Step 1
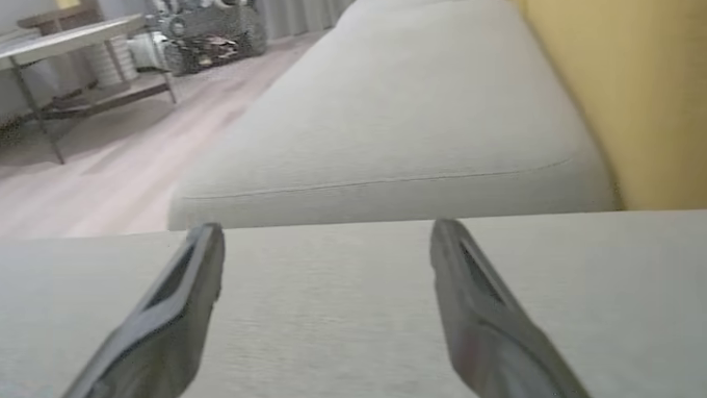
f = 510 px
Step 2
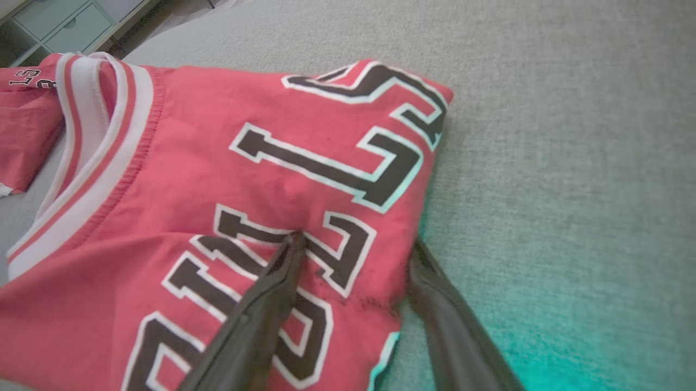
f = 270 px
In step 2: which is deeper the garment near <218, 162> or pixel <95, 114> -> pixel <95, 114>
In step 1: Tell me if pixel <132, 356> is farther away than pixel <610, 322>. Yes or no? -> no
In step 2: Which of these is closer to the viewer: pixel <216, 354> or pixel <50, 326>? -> pixel <216, 354>
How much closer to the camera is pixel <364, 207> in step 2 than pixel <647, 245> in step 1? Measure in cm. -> 25.8 cm
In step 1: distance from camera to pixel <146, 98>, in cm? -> approx. 286.5 cm
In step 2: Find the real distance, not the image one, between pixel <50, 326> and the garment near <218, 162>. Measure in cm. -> approx. 9.5 cm
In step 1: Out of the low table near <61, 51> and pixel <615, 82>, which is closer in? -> pixel <615, 82>
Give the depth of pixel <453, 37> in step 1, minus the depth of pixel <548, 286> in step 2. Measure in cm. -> 94.5 cm
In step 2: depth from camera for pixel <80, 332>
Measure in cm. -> approx. 9.8 cm
